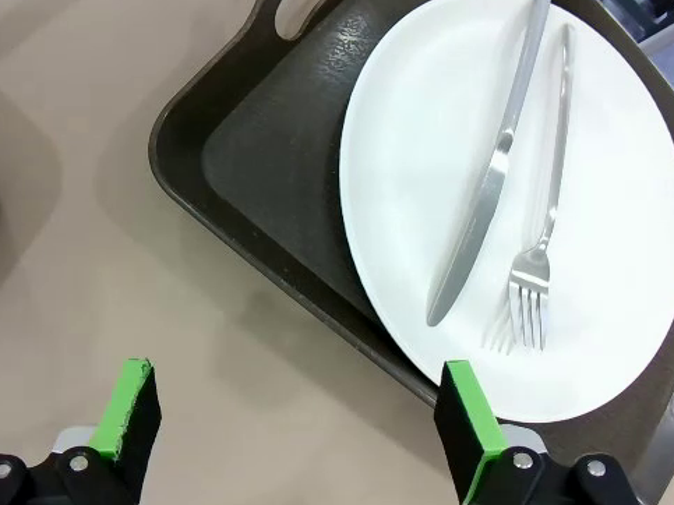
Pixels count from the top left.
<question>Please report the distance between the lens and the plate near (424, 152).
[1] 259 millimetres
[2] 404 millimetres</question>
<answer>1</answer>
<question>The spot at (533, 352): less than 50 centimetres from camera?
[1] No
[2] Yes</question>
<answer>2</answer>
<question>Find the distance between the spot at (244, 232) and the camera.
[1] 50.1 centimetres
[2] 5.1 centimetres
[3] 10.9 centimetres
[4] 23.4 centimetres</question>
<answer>4</answer>
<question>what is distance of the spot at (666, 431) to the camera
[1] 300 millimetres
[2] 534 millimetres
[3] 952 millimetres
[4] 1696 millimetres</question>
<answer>1</answer>
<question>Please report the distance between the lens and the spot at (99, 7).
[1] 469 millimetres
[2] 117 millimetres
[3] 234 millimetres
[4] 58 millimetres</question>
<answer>3</answer>
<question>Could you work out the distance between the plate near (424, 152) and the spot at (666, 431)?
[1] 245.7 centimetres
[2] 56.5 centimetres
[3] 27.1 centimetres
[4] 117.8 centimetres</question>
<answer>3</answer>
